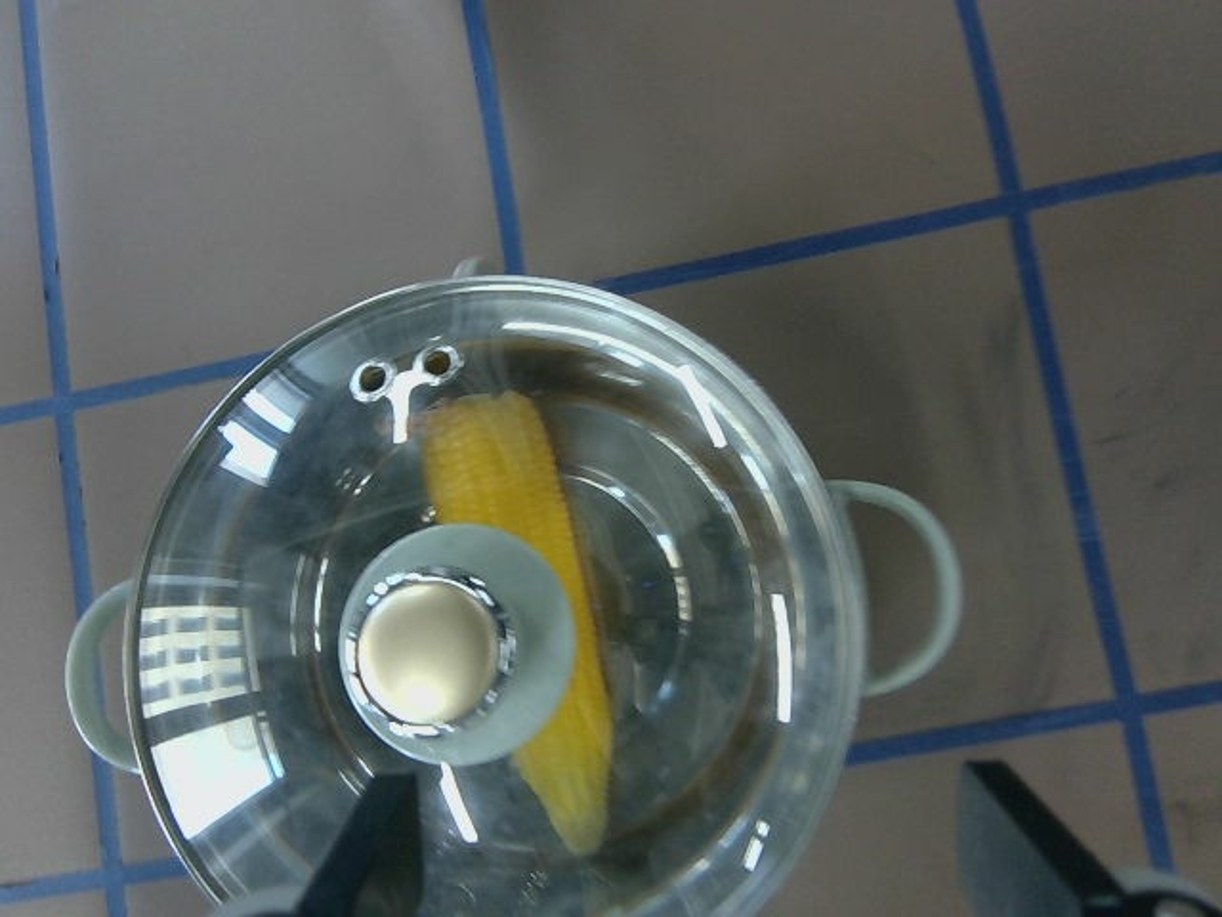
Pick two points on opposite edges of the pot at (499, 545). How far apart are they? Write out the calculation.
True span ~ 23.7 cm
Edge pixels: (196, 434), (795, 857)
Apparent span = sqrt((795 - 196)**2 + (857 - 434)**2) = 733 px
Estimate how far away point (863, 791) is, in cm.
39.3
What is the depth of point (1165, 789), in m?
0.382
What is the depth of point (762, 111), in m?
0.429
